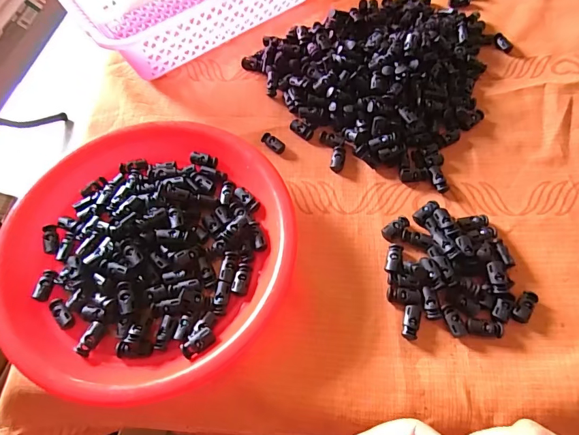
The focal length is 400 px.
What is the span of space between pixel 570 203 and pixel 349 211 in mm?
212

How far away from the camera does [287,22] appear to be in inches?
21.09

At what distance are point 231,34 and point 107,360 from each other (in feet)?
1.35

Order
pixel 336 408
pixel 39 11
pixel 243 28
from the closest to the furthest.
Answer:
1. pixel 336 408
2. pixel 243 28
3. pixel 39 11

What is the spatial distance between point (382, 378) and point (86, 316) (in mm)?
248

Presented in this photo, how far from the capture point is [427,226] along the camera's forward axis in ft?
1.24

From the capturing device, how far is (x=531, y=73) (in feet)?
1.54

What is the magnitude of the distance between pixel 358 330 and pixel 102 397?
0.670ft

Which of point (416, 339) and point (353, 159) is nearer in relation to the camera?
point (416, 339)

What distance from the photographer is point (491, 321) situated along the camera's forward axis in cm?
33.3

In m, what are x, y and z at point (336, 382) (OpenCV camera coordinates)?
(0.038, 0.130, 0.319)

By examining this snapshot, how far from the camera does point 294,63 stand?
46.6 cm

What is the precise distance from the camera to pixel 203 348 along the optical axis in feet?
1.03

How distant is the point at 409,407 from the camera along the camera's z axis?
1.014ft

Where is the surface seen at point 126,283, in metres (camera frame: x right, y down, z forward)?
(-0.136, 0.055, 0.336)

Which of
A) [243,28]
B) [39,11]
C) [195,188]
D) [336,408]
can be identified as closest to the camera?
[336,408]

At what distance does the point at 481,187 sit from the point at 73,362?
0.40 metres

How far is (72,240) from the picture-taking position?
370 mm

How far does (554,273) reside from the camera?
356 millimetres

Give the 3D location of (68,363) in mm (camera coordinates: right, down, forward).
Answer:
(-173, 114, 315)

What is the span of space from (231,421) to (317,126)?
301 millimetres

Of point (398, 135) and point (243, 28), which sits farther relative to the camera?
point (243, 28)

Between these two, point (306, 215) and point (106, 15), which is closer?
point (306, 215)
